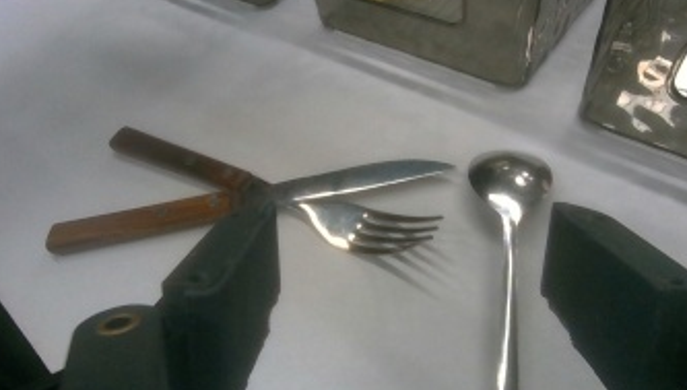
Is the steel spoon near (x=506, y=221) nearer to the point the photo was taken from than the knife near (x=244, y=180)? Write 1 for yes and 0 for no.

1

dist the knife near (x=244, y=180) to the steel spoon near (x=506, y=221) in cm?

13

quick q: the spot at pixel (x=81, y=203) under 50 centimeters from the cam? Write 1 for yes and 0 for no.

1

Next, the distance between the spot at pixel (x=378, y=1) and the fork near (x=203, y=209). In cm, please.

15

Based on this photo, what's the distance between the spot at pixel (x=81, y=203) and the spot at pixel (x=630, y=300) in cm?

27

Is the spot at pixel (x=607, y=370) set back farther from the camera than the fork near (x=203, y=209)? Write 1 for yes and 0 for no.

0

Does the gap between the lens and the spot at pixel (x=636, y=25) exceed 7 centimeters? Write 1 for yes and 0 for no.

1

